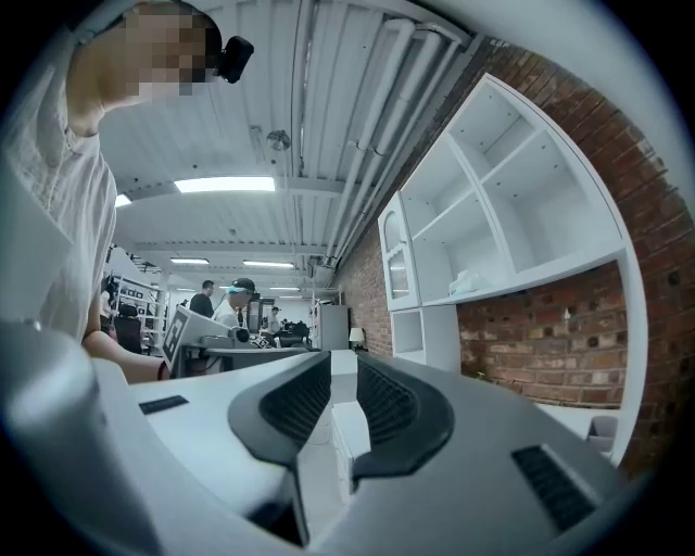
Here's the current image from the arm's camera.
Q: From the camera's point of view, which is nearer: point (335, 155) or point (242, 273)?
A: point (335, 155)
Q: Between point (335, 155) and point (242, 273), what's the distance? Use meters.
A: 4.06 metres
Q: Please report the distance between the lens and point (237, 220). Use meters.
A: 2.65 metres
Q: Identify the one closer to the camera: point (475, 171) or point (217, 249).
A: point (475, 171)
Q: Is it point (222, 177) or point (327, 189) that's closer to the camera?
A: point (222, 177)
